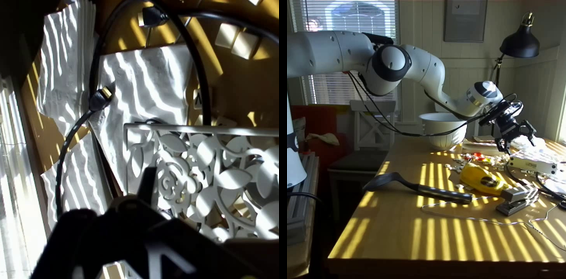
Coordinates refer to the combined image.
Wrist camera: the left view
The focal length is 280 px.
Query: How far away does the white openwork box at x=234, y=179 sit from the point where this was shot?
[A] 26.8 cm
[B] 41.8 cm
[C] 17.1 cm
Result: [C] 17.1 cm
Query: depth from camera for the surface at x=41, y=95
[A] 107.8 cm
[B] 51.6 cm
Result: [B] 51.6 cm
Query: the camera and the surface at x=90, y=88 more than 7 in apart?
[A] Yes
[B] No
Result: [A] Yes
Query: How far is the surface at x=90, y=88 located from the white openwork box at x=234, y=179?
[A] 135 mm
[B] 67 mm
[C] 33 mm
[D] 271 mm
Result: [D] 271 mm
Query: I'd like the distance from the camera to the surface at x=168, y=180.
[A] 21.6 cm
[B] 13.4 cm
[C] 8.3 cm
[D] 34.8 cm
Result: [A] 21.6 cm
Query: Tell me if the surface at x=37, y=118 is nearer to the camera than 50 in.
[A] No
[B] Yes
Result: [B] Yes
